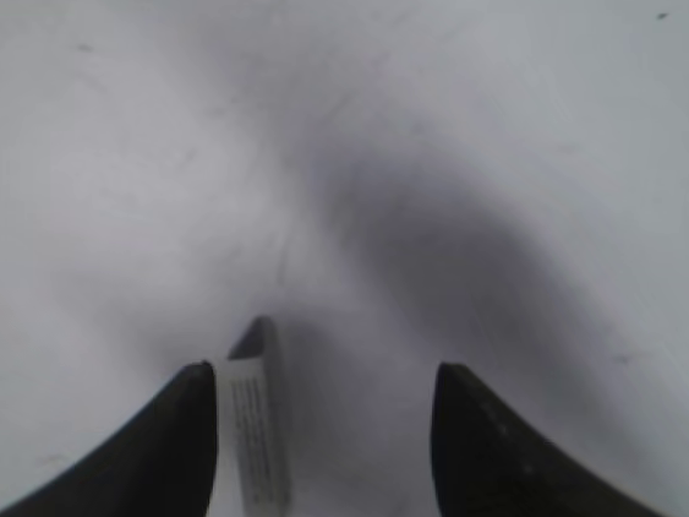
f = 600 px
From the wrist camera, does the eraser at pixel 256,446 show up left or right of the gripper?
Left

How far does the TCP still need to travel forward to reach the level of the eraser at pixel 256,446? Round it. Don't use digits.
Four centimetres

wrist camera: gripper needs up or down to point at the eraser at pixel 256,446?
Down

